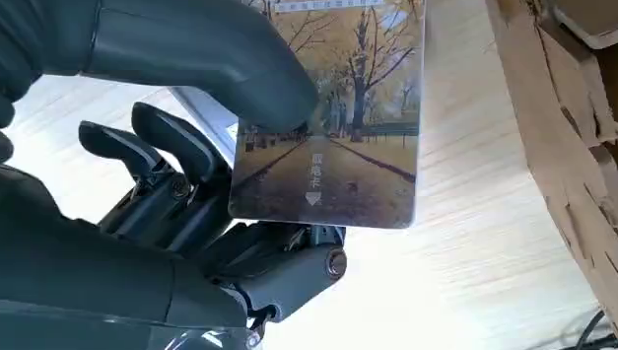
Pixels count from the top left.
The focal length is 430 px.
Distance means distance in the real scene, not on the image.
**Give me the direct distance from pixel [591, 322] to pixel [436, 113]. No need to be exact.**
26 cm

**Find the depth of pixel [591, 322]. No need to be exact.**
35 cm

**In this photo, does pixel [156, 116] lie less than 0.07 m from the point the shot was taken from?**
no

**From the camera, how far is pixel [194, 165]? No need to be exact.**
15 cm

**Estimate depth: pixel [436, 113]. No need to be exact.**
21 cm

